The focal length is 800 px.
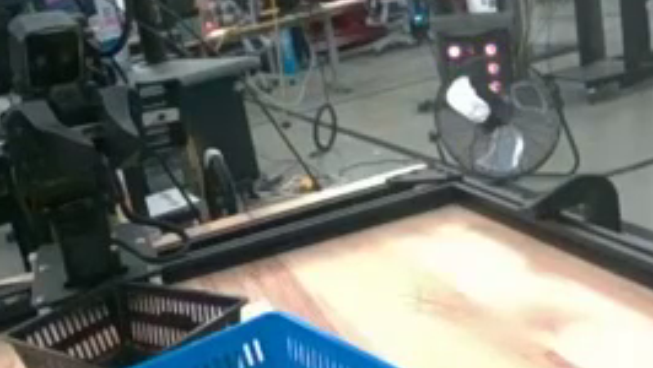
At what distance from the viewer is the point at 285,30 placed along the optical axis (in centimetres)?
449.3

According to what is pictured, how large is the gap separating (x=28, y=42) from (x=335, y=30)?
412.8 cm

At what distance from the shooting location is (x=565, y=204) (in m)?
0.69

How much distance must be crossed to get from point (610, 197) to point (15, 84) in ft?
1.61

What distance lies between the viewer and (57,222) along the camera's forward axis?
0.71m

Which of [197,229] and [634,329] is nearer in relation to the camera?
[634,329]

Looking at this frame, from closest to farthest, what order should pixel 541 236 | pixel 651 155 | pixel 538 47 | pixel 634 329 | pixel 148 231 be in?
1. pixel 634 329
2. pixel 541 236
3. pixel 148 231
4. pixel 651 155
5. pixel 538 47

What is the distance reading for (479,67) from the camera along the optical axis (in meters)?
4.03

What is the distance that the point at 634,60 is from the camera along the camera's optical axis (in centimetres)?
464.4

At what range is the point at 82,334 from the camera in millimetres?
591

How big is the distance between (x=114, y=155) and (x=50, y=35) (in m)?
0.10

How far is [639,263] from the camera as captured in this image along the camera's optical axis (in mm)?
574

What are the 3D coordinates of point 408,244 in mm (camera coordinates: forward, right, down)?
(732, 71, 55)

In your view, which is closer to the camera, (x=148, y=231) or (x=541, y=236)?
(x=541, y=236)

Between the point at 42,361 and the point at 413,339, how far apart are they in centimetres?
25.7

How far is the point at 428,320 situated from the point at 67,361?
0.831ft

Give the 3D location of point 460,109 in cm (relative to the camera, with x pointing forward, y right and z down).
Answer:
(380.9, 58.7, -32.8)

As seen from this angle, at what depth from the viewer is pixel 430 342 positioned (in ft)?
1.78

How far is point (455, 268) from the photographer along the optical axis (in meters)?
0.66

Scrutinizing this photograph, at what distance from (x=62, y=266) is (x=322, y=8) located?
3.86 m

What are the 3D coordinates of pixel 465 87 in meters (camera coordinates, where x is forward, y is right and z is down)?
(3.854, 0.614, -0.431)

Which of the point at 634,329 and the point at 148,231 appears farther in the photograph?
the point at 148,231

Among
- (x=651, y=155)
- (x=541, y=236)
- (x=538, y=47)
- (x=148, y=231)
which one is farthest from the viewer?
(x=538, y=47)
